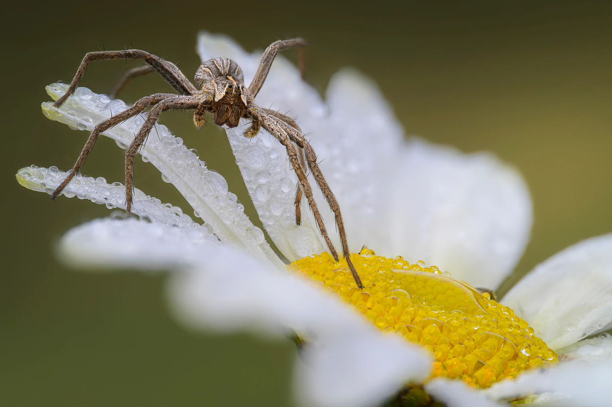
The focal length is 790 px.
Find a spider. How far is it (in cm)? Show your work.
Location: (225, 111)
Edges: (81, 62), (338, 204)
Size in pixels = √((338 - 81)² + (204 - 62)²) = 294 px
True size ≈ 2.0 cm
Depth = focal length × true size / size in pixels = 790 × 2.0 / 294 = 5.4 cm
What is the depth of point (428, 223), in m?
0.053
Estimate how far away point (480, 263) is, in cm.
5.1
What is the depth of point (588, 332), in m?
0.044
